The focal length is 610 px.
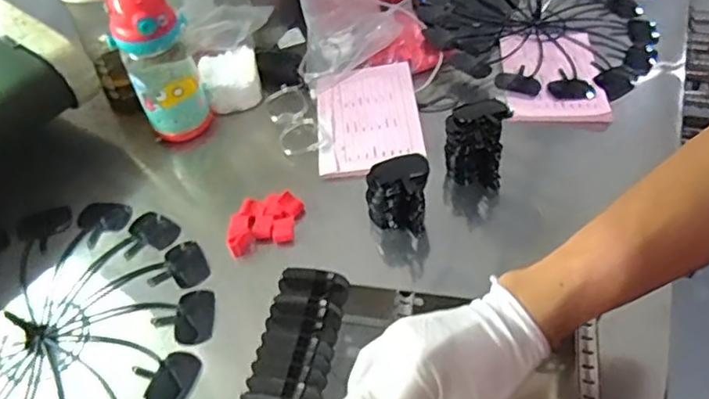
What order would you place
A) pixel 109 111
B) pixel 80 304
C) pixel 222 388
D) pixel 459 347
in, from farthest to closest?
pixel 109 111, pixel 80 304, pixel 222 388, pixel 459 347

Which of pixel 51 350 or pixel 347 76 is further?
pixel 347 76

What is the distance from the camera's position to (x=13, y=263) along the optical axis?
0.671 metres

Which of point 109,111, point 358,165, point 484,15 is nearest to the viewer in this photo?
point 358,165

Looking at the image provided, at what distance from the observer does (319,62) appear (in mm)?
810

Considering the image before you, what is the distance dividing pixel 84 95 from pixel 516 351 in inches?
23.54

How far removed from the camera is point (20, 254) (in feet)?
2.228

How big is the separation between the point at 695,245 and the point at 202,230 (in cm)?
48.5

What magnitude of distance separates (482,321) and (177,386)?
1.174 feet

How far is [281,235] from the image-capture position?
647 mm

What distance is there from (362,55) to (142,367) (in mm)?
448

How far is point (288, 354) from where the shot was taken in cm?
48.3

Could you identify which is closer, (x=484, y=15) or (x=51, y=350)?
(x=51, y=350)

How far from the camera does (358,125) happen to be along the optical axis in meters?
0.747

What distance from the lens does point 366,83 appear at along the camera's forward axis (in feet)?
2.631

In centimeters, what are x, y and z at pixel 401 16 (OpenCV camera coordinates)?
(6.7, -25.7, 84.3)

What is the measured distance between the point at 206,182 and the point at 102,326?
20.1 cm

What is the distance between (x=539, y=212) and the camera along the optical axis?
1.564m

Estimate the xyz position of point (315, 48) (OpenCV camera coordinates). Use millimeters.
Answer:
(-51, -203, 806)

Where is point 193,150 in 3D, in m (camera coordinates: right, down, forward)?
(-0.202, -0.062, 0.773)

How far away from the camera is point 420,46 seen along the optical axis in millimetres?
824

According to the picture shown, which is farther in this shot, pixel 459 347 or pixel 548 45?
pixel 548 45

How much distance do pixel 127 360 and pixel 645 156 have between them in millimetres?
1351
